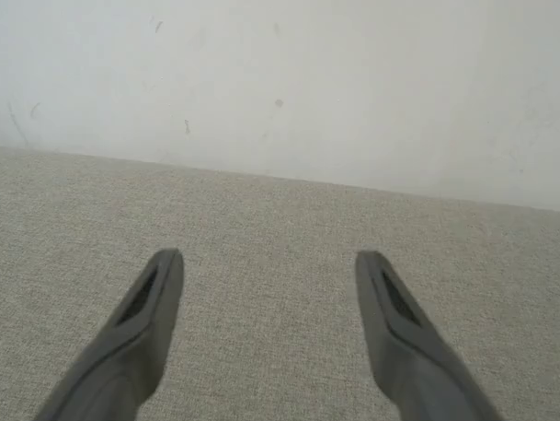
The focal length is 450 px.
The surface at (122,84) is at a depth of 23 in.
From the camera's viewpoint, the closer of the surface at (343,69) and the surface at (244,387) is the surface at (244,387).
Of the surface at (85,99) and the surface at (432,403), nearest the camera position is the surface at (432,403).
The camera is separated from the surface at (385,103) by 22 in.
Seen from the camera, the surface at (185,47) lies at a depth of 22 in.
